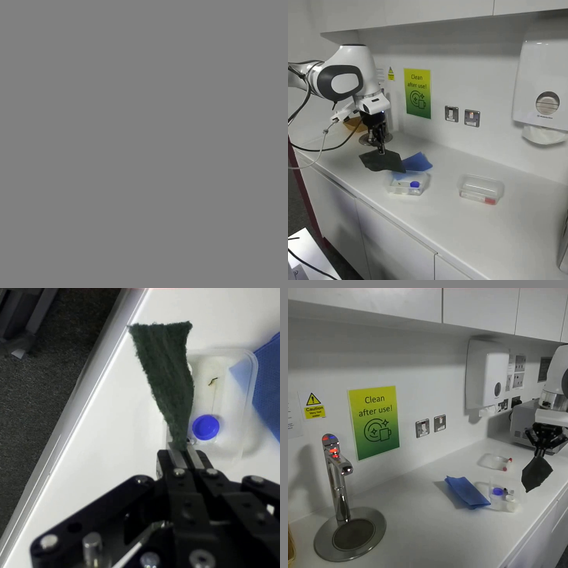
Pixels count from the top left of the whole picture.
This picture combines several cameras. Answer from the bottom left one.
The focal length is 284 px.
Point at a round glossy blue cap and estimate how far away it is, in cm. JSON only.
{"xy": [206, 426], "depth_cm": 43.2}
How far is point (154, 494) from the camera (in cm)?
12.1
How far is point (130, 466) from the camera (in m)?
0.45
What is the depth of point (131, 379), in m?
0.39
